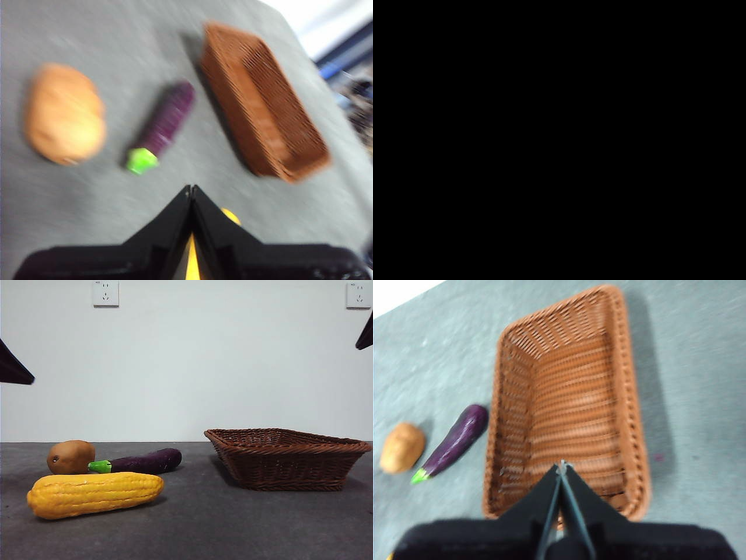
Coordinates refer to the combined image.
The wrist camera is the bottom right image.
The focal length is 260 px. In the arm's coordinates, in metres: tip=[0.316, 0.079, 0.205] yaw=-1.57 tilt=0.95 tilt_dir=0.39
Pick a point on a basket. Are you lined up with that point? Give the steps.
Basket: at (565, 397)
Going straight down, the gripper lands at: (628, 507)
Offset right in the image ≈ -0.079 m
Offset up in the image ≈ 0.154 m
Image right, in the arm's axes = (cos(yaw), sin(yaw)) = (cos(-1.57), sin(-1.57)) = (0.001, -1.000)
Image up, in the arm's axes = (-sin(yaw), cos(yaw)) = (1.000, 0.001)
Move = offset right × image right + offset up × image up = -0.079 × (0.001, -1.000) + 0.154 × (1.000, 0.001) = (0.154, 0.079) m
New position = tip + move = (0.316, 0.079) + (0.154, 0.079) = (0.470, 0.158) m
Length of the move = √(0.154² + 0.079²) = 0.173 m
Lined up (within 0.02 m)? 0.173 ≥ 0.02, so no
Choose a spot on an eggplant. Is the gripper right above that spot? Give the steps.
Eggplant: at (454, 440)
Going straight down, the gripper lands at: (628, 507)
Offset right in the image ≈ -0.275 m
Offset up in the image ≈ 0.122 m
Image right, in the arm's axes = (cos(yaw), sin(yaw)) = (cos(-1.57), sin(-1.57)) = (0.001, -1.000)
Image up, in the arm's axes = (-sin(yaw), cos(yaw)) = (1.000, 0.001)
Move = offset right × image right + offset up × image up = -0.275 × (0.001, -1.000) + 0.122 × (1.000, 0.001) = (0.122, 0.275) m
New position = tip + move = (0.316, 0.079) + (0.122, 0.275) = (0.438, 0.354) m
Length of the move = √(0.122² + 0.275²) = 0.301 m
Lined up (within 0.02 m)? 0.301 ≥ 0.02, so no
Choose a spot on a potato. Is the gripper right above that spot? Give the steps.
Potato: at (403, 448)
Going straight down, the gripper lands at: (628, 507)
Offset right in the image ≈ -0.382 m
Offset up in the image ≈ 0.122 m
Image right, in the arm's axes = (cos(yaw), sin(yaw)) = (cos(-1.57), sin(-1.57)) = (0.001, -1.000)
Image up, in the arm's axes = (-sin(yaw), cos(yaw)) = (1.000, 0.001)
Move = offset right × image right + offset up × image up = -0.382 × (0.001, -1.000) + 0.122 × (1.000, 0.001) = (0.122, 0.382) m
New position = tip + move = (0.316, 0.079) + (0.122, 0.382) = (0.438, 0.461) m
Length of the move = √(0.122² + 0.382²) = 0.401 m
Lined up (within 0.02 m)? 0.401 ≥ 0.02, so no
